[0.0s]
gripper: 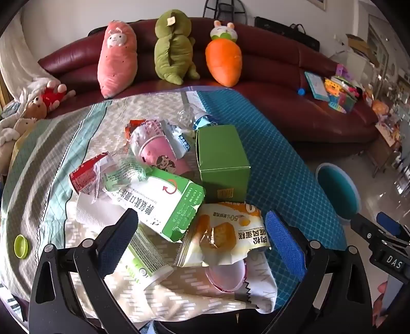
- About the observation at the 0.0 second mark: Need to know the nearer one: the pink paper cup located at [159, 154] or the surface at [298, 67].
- Looking at the pink paper cup located at [159, 154] and the surface at [298, 67], what sits nearer the lens is the pink paper cup located at [159, 154].
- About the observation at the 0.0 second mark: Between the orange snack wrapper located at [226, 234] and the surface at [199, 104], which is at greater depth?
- In terms of distance to the camera, between the orange snack wrapper located at [226, 234] and the surface at [199, 104] the larger belongs to the surface at [199, 104].
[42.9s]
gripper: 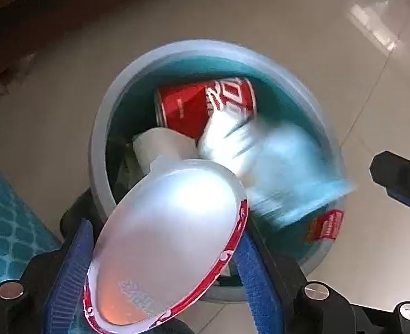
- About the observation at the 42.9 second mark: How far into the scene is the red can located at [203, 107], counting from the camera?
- The distance from the camera to the red can located at [203, 107] is 0.311 meters.
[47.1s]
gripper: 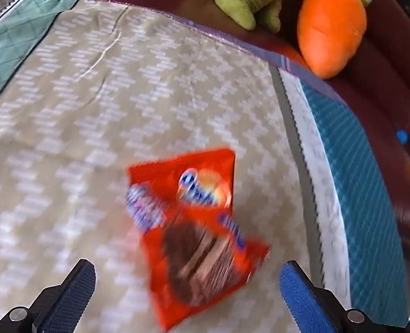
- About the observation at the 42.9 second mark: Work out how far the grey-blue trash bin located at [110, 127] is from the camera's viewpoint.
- The z-distance from the camera to the grey-blue trash bin located at [110, 127] is 0.259 meters.
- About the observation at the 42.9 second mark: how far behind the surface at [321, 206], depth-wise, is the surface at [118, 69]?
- The distance from the camera to the surface at [118, 69] minus the distance to the surface at [321, 206] comes out to 0.465 meters.
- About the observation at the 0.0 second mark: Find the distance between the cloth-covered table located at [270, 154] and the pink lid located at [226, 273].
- Between the cloth-covered table located at [270, 154] and the pink lid located at [226, 273], the distance is 0.281 meters.
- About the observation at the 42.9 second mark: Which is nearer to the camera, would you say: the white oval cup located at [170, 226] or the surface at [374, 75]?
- Comparing how far the white oval cup located at [170, 226] and the surface at [374, 75] are from the camera, the nearer is the white oval cup located at [170, 226].
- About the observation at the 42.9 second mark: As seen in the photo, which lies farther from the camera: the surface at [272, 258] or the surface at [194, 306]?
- Comparing how far the surface at [272, 258] and the surface at [194, 306] are from the camera, the farther is the surface at [194, 306].
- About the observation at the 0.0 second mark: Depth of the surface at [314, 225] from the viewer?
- In camera coordinates, the surface at [314, 225] has a depth of 0.237 meters.
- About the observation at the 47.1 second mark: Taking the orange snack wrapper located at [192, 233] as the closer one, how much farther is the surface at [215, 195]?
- The depth offset of the surface at [215, 195] relative to the orange snack wrapper located at [192, 233] is 0.025 meters.
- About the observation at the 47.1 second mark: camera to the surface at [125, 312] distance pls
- The depth of the surface at [125, 312] is 0.116 meters.
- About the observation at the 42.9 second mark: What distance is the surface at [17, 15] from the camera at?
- The surface at [17, 15] appears at a camera distance of 0.454 meters.
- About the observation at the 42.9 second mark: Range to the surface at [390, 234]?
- Relative to the camera, the surface at [390, 234] sits at a depth of 0.900 meters.
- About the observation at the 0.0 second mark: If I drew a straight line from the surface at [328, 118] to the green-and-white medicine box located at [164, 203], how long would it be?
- Going straight from the surface at [328, 118] to the green-and-white medicine box located at [164, 203] covers 1.097 meters.
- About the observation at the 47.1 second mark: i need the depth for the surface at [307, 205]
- In camera coordinates, the surface at [307, 205] has a depth of 0.229 meters.
